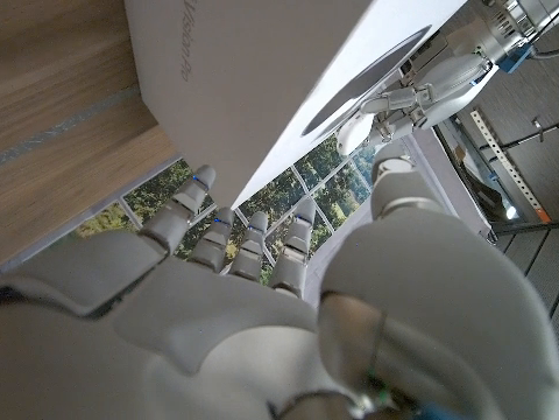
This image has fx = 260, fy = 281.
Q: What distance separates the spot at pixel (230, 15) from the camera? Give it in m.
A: ~0.164 m
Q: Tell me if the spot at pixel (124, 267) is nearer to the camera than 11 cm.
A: yes
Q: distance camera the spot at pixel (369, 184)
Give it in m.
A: ~0.838 m
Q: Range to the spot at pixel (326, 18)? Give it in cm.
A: ~12.4 cm
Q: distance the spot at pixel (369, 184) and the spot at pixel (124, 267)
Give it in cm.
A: ~84.3 cm
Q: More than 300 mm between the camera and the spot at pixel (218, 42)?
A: no
